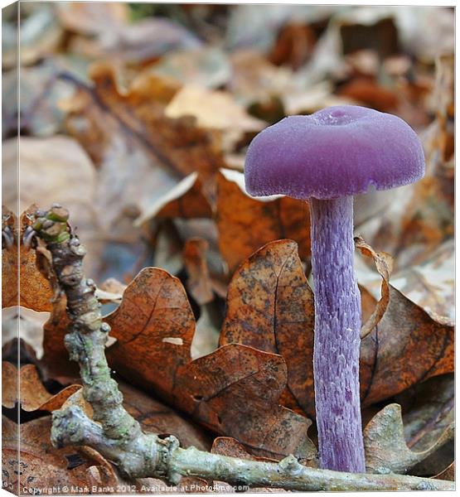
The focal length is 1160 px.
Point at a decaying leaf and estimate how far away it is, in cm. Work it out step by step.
Pixel: (381, 349)
Edges: (229, 297), (452, 364)
Apparent size = sqrt((452 - 229)^2 + (364 - 297)^2) = 233 px
Real size: about 4.5 cm
Distance = focal length * real size / apparent size = 1160 * 4.5 / 233 = 22.4 cm
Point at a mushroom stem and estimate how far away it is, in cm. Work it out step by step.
Pixel: (337, 335)
Edges: (332, 199), (342, 470)
Apparent size = sqrt((342 - 332)^2 + (470 - 199)^2) = 271 px
Real size: about 4.8 cm
Distance = focal length * real size / apparent size = 1160 * 4.8 / 271 = 20.5 cm
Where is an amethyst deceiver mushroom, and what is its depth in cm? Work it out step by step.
Pixel: (329, 192)
Edges: (331, 108), (341, 470)
Apparent size = sqrt((341 - 331)^2 + (470 - 108)^2) = 362 px
Real size: about 6.1 cm
Distance = focal length * real size / apparent size = 1160 * 6.1 / 362 = 19.5 cm
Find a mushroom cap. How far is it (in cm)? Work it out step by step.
Pixel: (334, 155)
Edges: (246, 163), (420, 145)
Apparent size = sqrt((420 - 246)^2 + (163 - 145)^2) = 175 px
Real size: about 2.8 cm
Distance = focal length * real size / apparent size = 1160 * 2.8 / 175 = 18.6 cm
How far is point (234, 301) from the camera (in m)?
0.22
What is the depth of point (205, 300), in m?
0.27
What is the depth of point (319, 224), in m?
0.20
